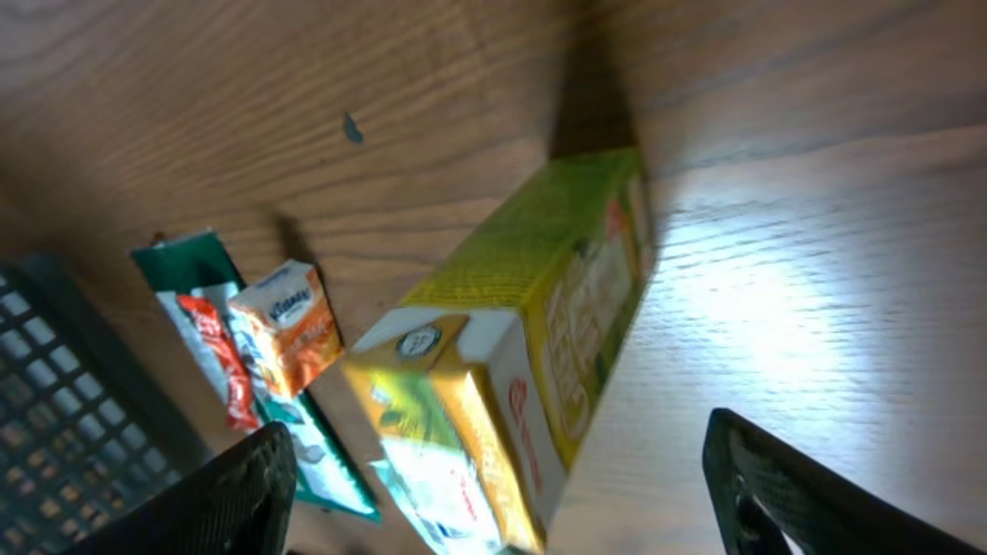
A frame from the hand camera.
- In meters, what are the coordinates of the green packet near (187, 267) in a camera-aligned frame (x forward, y left, z up) whose origin is the gripper's fingertip point?
= (0.297, 0.237, 0.041)
